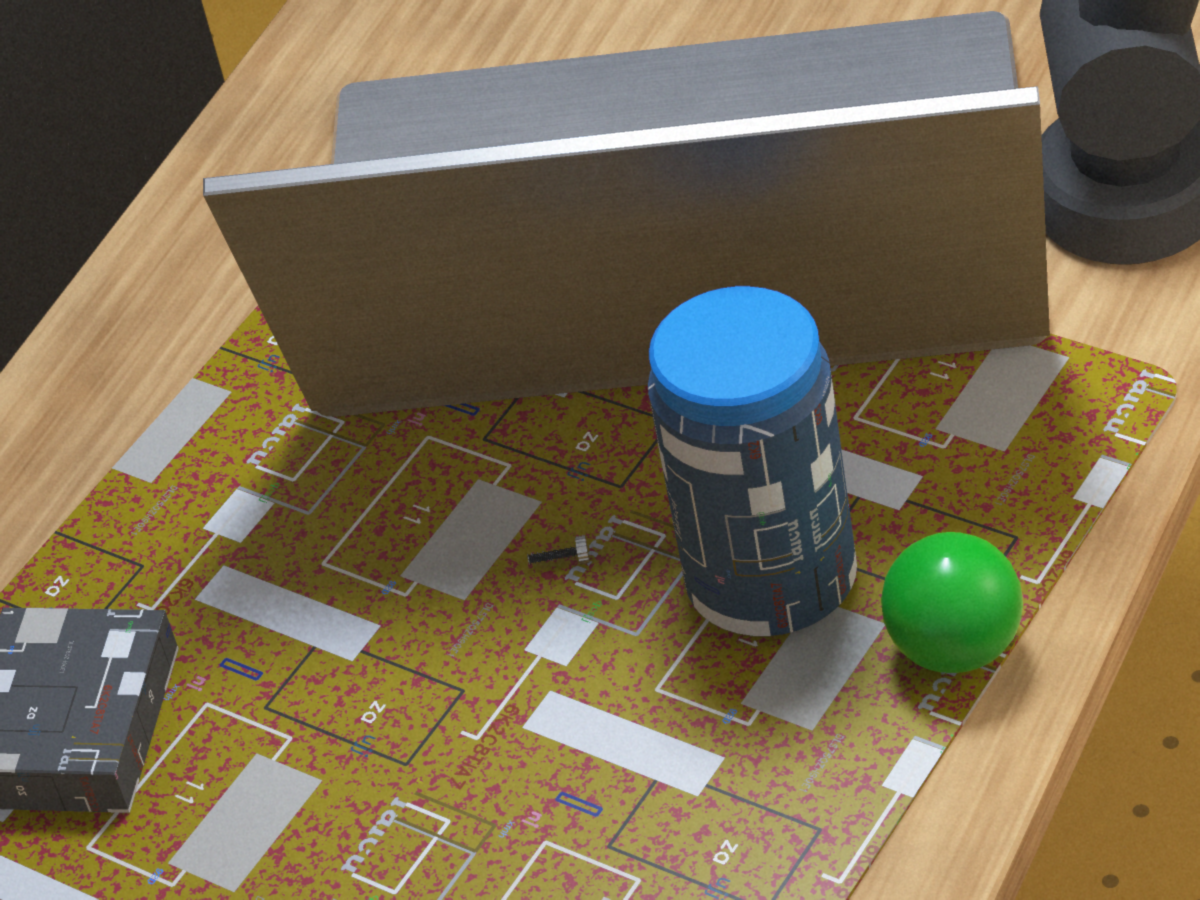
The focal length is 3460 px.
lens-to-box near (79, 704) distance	142 centimetres
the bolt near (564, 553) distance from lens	147 centimetres
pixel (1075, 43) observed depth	149 centimetres
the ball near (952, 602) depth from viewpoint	136 centimetres
